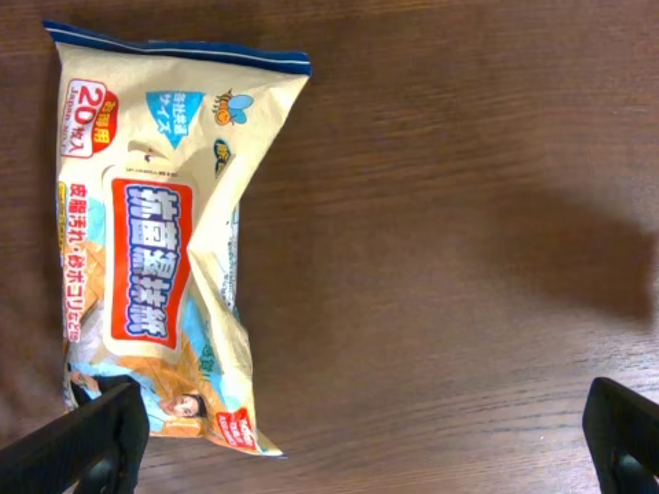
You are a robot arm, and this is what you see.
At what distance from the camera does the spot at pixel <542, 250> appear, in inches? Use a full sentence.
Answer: The image puts the spot at pixel <542, 250> at a depth of 10.4 inches.
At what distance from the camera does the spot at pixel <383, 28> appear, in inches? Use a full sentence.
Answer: The image puts the spot at pixel <383, 28> at a depth of 9.7 inches.
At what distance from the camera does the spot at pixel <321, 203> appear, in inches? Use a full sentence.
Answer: The image puts the spot at pixel <321, 203> at a depth of 10.4 inches.
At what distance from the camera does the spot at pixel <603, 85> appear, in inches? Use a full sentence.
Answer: The image puts the spot at pixel <603, 85> at a depth of 9.7 inches.
